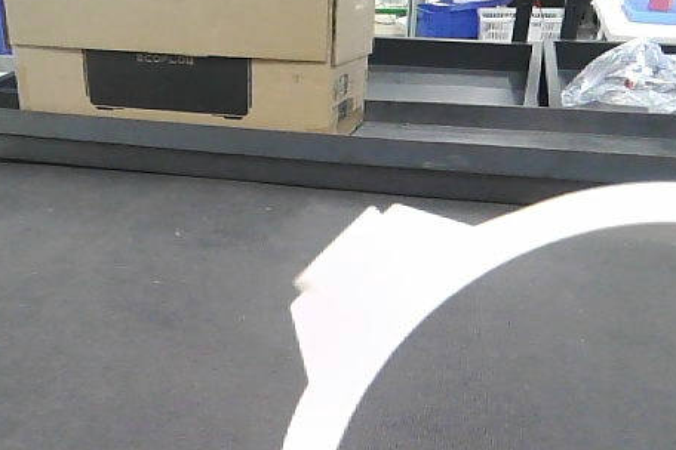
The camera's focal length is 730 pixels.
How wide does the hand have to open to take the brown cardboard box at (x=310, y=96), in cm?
8.8 centimetres
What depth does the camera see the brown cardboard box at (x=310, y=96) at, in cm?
99.7 centimetres
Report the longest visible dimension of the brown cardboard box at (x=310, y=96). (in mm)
504 millimetres
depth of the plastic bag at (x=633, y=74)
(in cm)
142.1 centimetres
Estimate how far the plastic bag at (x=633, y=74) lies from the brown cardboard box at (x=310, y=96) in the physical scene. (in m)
0.780 metres
